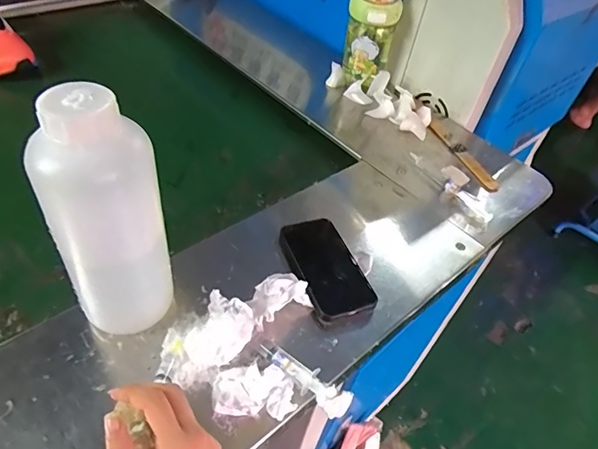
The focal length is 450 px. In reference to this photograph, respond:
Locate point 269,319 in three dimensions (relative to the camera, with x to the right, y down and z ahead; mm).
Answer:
(-32, 101, 475)

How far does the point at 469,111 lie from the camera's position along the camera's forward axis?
814 millimetres

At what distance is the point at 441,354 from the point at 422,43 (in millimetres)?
855

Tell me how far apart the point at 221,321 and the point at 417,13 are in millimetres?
666

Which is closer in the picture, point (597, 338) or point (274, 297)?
point (274, 297)

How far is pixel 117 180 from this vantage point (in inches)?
13.09

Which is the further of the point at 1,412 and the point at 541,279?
the point at 541,279

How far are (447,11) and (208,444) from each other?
76.1 cm

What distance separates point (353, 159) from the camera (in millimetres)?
723

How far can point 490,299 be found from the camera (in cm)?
147.4

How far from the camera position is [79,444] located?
386mm

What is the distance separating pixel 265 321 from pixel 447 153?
45.7cm

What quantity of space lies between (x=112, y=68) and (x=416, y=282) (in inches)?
32.71

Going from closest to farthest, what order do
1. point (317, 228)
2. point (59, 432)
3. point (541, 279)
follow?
point (59, 432)
point (317, 228)
point (541, 279)

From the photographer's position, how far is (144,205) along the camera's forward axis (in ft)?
1.182

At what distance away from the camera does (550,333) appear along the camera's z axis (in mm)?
1408

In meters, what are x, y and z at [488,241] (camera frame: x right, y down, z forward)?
(0.268, 0.024, 0.631)

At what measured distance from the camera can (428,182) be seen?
0.698 meters

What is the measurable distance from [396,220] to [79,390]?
43.7 cm

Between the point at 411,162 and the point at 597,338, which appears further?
the point at 597,338

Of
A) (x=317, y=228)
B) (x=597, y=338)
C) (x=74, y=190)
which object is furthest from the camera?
(x=597, y=338)

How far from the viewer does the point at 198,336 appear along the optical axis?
17.36 inches

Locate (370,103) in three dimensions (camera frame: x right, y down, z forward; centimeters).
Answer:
(13.6, -22.8, 84.5)
